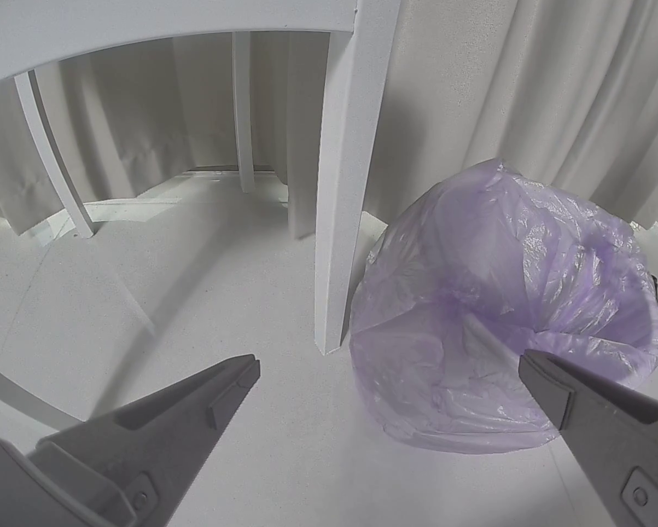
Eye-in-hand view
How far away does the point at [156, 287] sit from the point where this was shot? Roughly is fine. 42 centimeters
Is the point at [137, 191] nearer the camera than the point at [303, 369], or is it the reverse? The point at [303, 369]
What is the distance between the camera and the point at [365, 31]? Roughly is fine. 10 centimeters
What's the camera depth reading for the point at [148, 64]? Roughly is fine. 37 centimeters
